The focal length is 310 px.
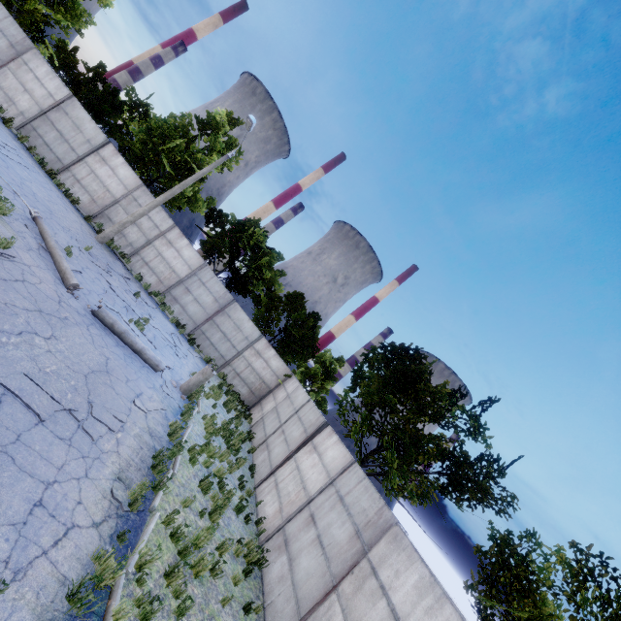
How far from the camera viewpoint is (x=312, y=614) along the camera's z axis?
638 cm

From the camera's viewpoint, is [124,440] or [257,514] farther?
[257,514]

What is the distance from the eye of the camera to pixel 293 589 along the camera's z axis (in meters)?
7.25

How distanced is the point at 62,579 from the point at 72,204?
62.3 ft

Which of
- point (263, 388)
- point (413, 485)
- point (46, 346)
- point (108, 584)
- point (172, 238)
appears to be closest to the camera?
point (108, 584)

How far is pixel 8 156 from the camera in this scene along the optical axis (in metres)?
13.2

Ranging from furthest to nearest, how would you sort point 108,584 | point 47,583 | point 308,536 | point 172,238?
point 172,238 → point 308,536 → point 108,584 → point 47,583

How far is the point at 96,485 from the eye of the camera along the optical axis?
555 centimetres

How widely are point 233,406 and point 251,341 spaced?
4804mm

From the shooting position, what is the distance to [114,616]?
4.11 metres

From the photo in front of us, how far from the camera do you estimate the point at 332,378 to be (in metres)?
21.0

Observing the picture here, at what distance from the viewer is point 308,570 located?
7.44 meters

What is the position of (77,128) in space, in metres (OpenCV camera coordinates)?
(-13.25, -10.33, 17.62)

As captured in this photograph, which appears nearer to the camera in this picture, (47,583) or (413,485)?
(47,583)

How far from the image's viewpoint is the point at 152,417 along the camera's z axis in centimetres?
892

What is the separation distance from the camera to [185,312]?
63.7ft

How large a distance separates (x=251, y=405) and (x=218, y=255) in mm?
13693

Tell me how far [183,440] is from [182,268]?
12573 millimetres

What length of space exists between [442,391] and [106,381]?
1141 cm

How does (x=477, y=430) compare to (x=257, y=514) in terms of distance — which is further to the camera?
(x=477, y=430)

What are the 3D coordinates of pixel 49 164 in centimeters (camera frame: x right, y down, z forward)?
(-1467, -822, 1748)

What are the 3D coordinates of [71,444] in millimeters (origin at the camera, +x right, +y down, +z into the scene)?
(-4375, 2458, 5680)

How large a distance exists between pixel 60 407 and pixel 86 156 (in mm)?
17861
